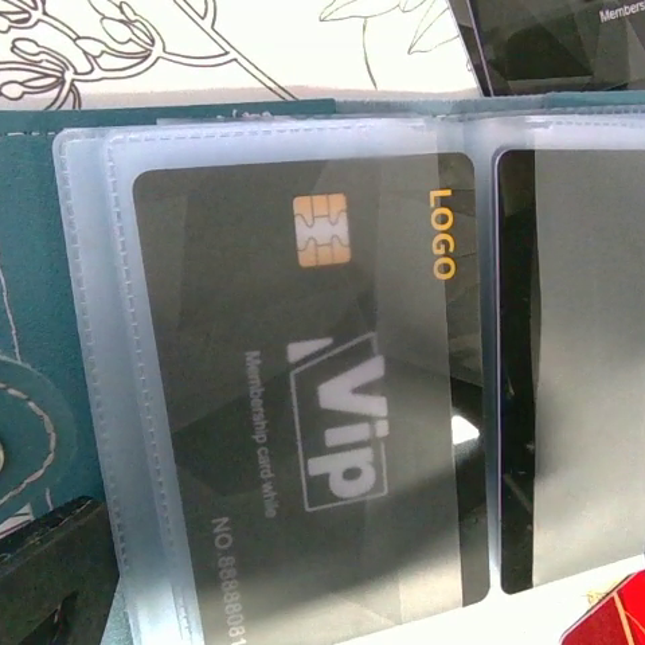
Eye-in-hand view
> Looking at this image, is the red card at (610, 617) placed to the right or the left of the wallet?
right
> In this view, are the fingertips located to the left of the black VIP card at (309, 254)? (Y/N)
N
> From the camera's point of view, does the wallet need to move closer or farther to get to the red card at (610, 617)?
farther
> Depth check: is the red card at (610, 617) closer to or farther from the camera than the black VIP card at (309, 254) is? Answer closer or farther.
farther
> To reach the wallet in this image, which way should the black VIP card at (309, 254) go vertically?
down
